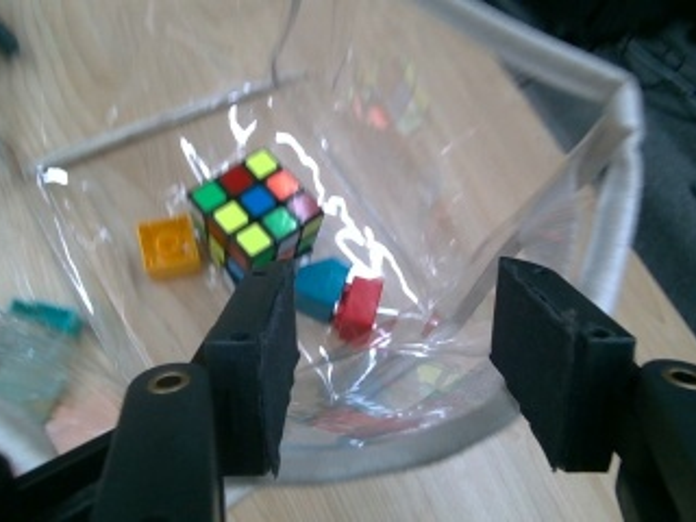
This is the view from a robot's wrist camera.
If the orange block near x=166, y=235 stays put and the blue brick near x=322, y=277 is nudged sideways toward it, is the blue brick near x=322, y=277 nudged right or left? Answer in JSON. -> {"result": "left"}
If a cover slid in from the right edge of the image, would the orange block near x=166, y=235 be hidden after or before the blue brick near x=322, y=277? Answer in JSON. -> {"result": "after"}
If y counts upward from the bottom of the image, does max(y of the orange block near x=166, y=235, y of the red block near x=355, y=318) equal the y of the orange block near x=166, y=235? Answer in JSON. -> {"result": "yes"}
